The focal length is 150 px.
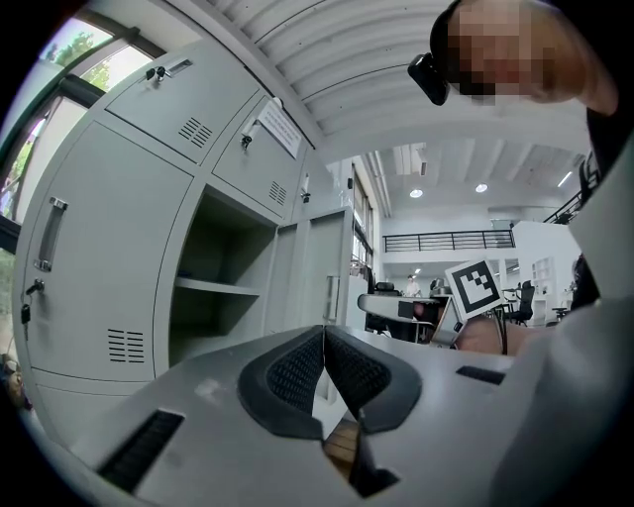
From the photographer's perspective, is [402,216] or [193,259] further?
[402,216]

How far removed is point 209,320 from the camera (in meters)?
0.565

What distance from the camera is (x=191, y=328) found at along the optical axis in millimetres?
460

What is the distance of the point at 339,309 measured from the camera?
0.267 meters

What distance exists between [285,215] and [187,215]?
0.301 m

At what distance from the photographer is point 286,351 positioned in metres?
0.070

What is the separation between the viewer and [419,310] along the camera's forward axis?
166 mm

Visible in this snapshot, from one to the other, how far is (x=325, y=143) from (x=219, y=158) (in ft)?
5.314

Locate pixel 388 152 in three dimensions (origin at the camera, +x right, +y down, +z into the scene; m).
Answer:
(2.127, -3.065, 3.789)

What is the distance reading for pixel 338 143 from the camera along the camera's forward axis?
4.615ft

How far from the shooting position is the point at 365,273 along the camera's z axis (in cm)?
221.5

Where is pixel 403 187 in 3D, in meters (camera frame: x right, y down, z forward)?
(3.157, -2.428, 4.866)

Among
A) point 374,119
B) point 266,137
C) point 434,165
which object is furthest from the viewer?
point 434,165

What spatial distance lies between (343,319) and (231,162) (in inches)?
17.49

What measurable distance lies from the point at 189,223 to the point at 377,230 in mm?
5818

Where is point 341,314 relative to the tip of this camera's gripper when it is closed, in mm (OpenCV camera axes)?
(34, 60, 152)

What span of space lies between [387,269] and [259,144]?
20.163 ft

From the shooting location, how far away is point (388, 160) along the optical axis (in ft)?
13.389

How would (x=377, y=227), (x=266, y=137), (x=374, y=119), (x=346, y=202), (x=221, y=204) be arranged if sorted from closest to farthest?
(x=221, y=204) < (x=266, y=137) < (x=346, y=202) < (x=374, y=119) < (x=377, y=227)

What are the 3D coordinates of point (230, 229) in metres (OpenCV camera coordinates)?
(-0.378, -0.102, 0.585)

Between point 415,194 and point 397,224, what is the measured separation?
138.0cm

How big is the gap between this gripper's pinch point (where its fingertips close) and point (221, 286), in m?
0.294

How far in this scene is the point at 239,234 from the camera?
0.603 meters

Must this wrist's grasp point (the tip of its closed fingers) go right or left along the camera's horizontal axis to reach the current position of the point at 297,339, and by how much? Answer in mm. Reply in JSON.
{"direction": "left", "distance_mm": 21}

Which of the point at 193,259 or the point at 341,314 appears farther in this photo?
the point at 193,259

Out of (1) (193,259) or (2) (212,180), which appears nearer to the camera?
(2) (212,180)

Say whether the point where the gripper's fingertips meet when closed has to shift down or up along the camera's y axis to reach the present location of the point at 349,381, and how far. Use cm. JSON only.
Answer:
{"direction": "down", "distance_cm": 2.5}
